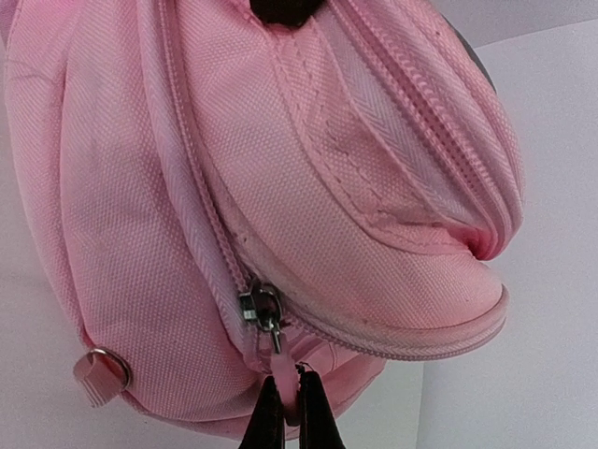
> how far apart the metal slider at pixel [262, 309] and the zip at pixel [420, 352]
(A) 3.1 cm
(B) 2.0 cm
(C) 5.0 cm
C
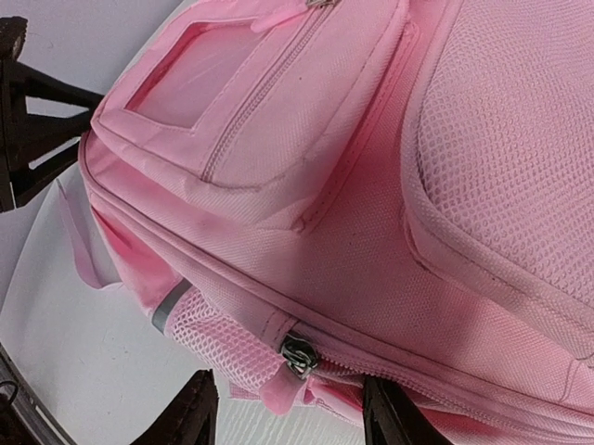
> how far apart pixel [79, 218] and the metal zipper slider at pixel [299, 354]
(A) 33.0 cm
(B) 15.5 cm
A
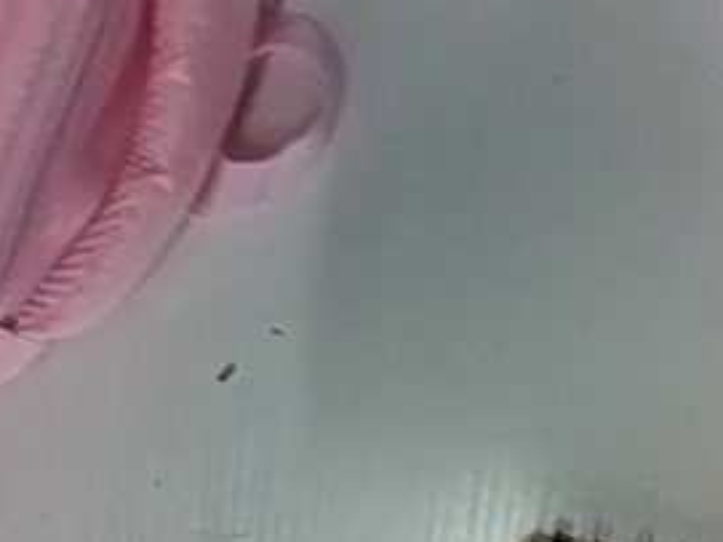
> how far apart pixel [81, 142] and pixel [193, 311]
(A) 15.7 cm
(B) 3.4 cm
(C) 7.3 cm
C
